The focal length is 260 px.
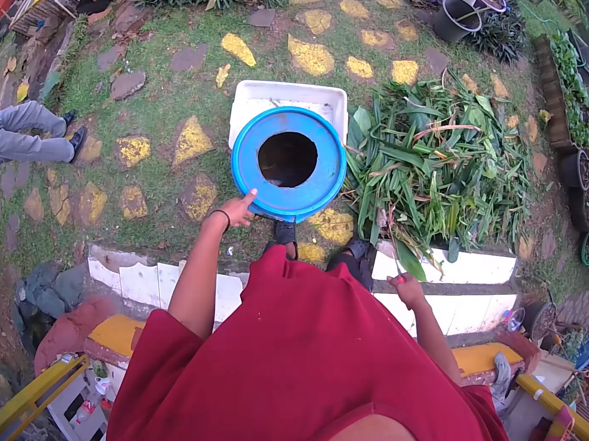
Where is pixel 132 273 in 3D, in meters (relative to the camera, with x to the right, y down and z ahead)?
(-1.007, 0.329, 1.356)

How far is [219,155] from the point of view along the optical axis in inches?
57.78

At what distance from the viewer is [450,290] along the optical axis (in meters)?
1.360

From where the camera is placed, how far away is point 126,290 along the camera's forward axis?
136.7 centimetres

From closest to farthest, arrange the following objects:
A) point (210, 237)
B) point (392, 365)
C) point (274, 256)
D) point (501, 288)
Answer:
point (392, 365) < point (210, 237) < point (274, 256) < point (501, 288)

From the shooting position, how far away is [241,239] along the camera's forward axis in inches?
59.58

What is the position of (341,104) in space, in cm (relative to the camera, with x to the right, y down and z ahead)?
(26.6, -67.1, 137.8)

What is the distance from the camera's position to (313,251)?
152.3cm

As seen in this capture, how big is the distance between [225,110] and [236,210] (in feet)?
3.696

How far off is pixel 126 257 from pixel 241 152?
118.0 centimetres

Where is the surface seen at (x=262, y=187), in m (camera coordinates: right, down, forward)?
(-0.086, -0.088, 0.684)

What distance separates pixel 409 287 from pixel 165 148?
4.912 ft

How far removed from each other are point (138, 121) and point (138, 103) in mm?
142

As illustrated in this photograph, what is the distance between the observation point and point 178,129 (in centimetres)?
141.9

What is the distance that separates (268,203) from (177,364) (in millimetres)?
491

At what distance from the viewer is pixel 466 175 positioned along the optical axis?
1.193m

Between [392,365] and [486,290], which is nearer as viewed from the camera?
[392,365]

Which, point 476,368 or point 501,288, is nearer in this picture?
point 476,368

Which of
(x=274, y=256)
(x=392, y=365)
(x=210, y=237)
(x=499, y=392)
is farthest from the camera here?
(x=499, y=392)

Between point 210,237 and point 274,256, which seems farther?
point 274,256

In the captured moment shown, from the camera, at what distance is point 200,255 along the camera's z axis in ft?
1.536

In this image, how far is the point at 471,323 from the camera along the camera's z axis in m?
1.371

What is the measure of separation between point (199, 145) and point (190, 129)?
12.5 centimetres
